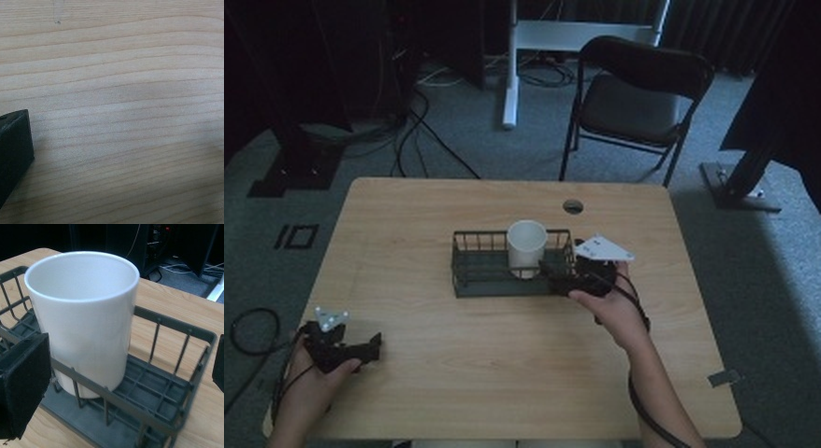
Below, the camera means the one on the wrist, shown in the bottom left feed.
The real-world distance between the surface at (115, 428) and the surface at (32, 292) is approximately 5 inches.
The vector from the surface at (150, 287) to the white cup at pixel (84, 312) has a length of 13 inches.
Of the white cup at pixel (84, 312) and the surface at (38, 343), the more distant from the viewpoint is the white cup at pixel (84, 312).
Given the surface at (197, 328) and the surface at (204, 364), the farther one from the lens is the surface at (197, 328).
Between the surface at (32, 292) and the surface at (150, 287), the one lying at greater depth is the surface at (150, 287).
From where the picture was taken, the surface at (134, 287) is about 5 inches away.
The picture puts the surface at (115, 428) at a depth of 7 inches.
